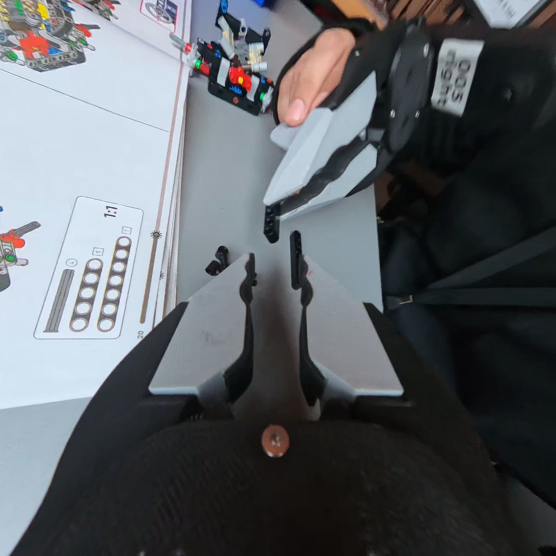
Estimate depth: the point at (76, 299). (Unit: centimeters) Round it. 12 centimeters.
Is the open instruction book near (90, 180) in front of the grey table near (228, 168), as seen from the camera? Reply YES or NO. YES
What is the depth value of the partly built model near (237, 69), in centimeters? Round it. Maybe 23 centimeters.
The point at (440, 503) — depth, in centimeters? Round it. Its depth is about 4 centimeters.
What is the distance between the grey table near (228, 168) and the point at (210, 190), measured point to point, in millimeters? roughly 35 millimeters
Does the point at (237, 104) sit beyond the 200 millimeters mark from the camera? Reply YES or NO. YES
